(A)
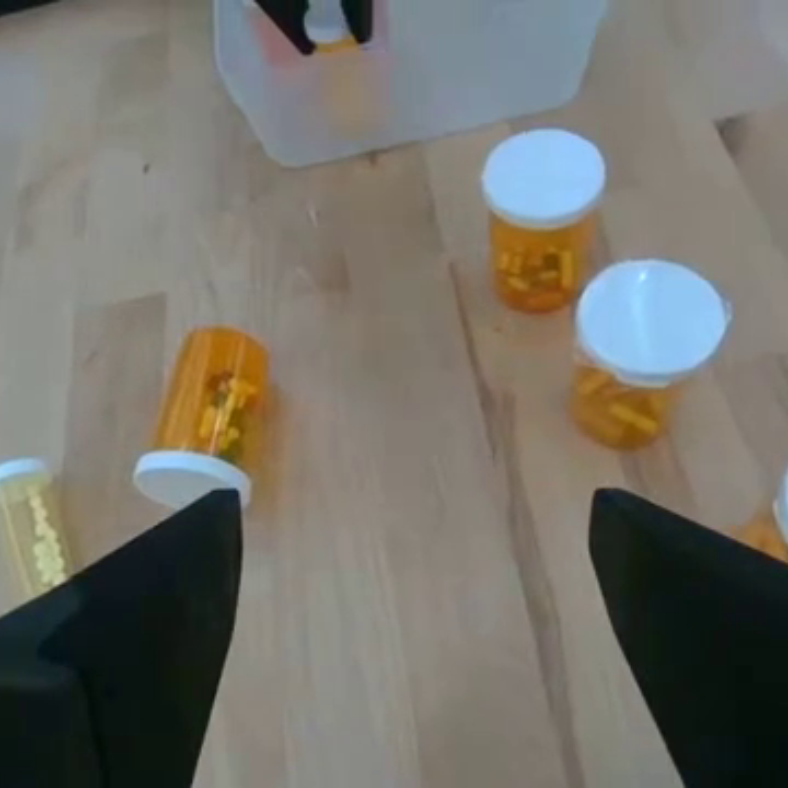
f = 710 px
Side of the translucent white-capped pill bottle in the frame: right.
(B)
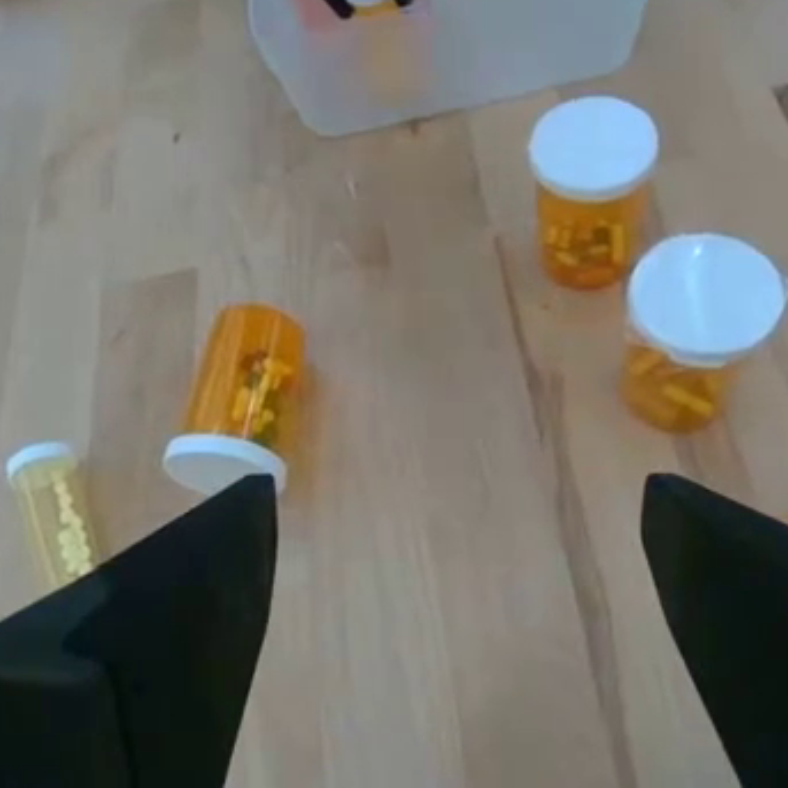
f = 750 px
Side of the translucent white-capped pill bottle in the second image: right.
